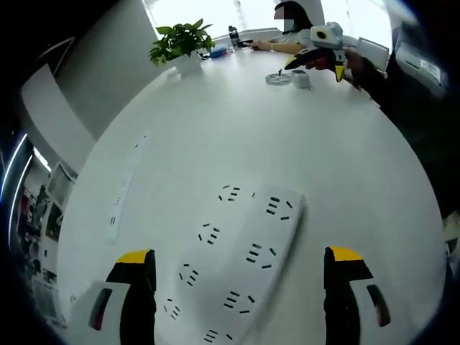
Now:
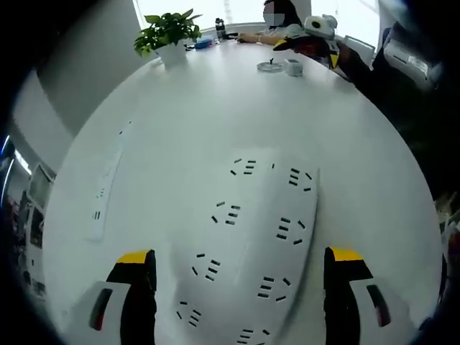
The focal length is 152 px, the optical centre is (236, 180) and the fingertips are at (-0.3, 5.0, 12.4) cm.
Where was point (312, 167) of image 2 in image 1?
[295, 196]
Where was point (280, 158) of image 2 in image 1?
[263, 186]
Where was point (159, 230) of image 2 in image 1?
[161, 238]
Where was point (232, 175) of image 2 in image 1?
[219, 200]
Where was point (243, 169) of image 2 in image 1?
[228, 196]
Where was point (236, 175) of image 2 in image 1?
[222, 200]
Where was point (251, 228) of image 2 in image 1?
[225, 250]
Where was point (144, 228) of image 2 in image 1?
[150, 235]
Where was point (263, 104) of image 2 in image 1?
[266, 122]
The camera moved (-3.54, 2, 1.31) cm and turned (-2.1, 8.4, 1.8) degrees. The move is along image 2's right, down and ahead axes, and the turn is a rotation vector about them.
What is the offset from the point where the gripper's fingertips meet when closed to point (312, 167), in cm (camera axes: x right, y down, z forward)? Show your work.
Match in image 1: (295, 196)
Lens distortion: too large to triangulate
Estimated depth ≈ 13.0 cm
Right of the camera ≈ 7.1 cm
Down from the camera ≈ -1.2 cm
From the fingertips = (right, down, depth) - fingertips = (7.1, -1.2, 13.0) - (-0.3, 5.0, 12.4) = (7.4, -6.2, 0.6) cm
Between the fingers? no
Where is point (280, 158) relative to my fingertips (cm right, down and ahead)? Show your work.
Match in image 1: (263, 186)
Lens distortion: small
Corrected for the turn = (263, 186) rotated by (2.1, -8.4, -1.8) degrees = (241, 180)
Disparity in x = 241 - 280 = -39 px
Pixels from centre = 241 - 236 = 5 px
Depth = (focal length * move right - pixels from centre * move ahead) / disparity = (152 * (-3.54) - 5 * 1.31) / (-39) = (-538.08 - 6.55) / (-39) = -544.63 / (-39) = 14.0 cm
Right of the camera ≈ 4.2 cm
Down from the camera ≈ -2.2 cm
From the fingertips = (right, down, depth) - fingertips = (4.2, -2.2, 14.0) - (-0.3, 5.0, 12.4) = (4.5, -7.2, 1.6) cm
Between the fingers? no
